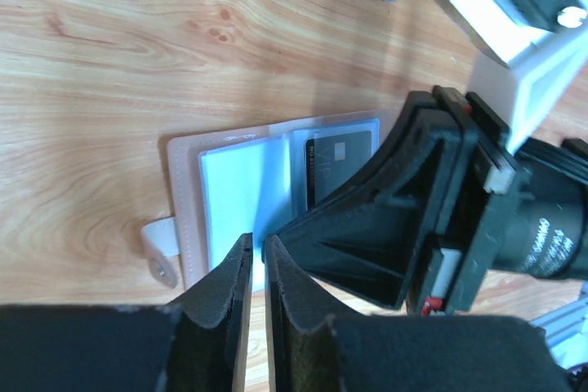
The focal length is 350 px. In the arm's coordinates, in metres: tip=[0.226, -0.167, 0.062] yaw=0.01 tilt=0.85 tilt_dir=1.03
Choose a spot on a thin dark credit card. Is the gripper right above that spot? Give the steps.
Thin dark credit card: pixel (337, 154)
Spot straight below the gripper: (208, 214)
Error right in the image ≈ 0.084 m
Error up in the image ≈ 0.031 m
Image right, in the arm's axes = (cos(yaw), sin(yaw)) = (cos(0.01), sin(0.01)) = (1.000, 0.010)
Image up, in the arm's axes = (-sin(yaw), cos(yaw)) = (-0.010, 1.000)
Move = error right · image right + error up · image up = 0.084 · (1.000, 0.010) + 0.031 · (-0.010, 1.000) = (0.084, 0.032) m
New position = tip + move = (0.226, -0.167) + (0.084, 0.032) = (0.310, -0.135) m
Length of the move = √(0.084² + 0.032²) = 0.090 m
Lined up (within 0.02 m)? 0.090 ≥ 0.02, so no
